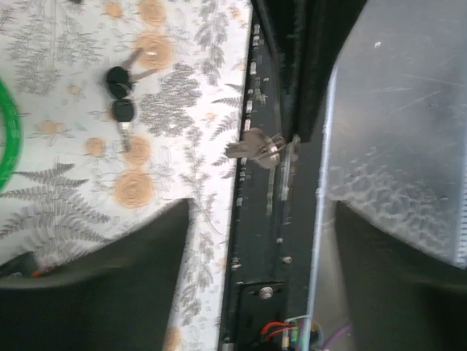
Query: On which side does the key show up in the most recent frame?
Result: left
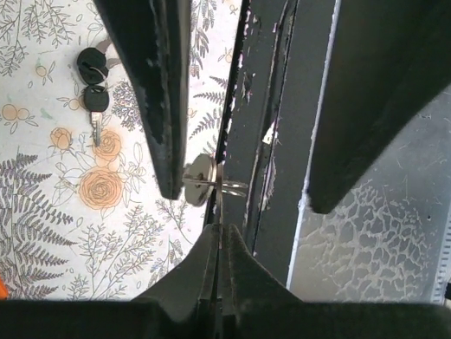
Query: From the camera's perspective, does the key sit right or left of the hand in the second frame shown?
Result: left
